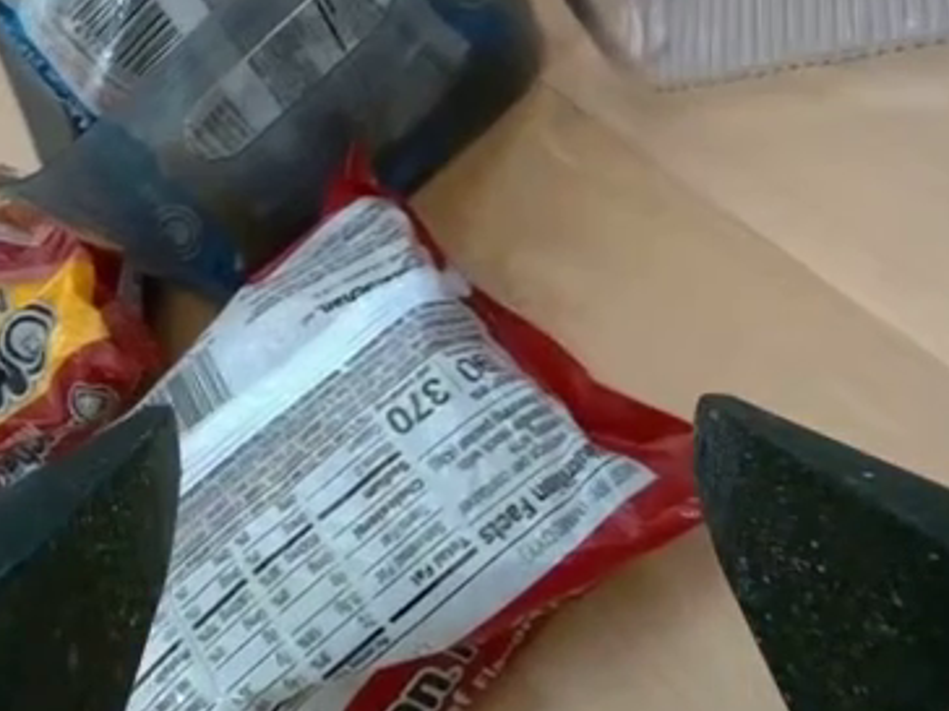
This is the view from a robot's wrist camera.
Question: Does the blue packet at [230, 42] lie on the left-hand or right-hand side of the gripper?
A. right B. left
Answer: B

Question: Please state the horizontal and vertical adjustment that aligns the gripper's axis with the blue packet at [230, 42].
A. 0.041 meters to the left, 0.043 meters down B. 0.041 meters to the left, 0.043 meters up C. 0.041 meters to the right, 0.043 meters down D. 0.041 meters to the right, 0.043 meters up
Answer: B

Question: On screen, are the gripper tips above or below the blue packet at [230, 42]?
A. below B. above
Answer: A

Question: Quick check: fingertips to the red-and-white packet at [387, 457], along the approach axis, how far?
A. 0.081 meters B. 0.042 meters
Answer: B

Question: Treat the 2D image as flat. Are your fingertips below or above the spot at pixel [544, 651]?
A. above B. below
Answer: A

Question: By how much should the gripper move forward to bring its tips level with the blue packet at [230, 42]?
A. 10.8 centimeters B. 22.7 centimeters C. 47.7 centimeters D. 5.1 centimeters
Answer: A

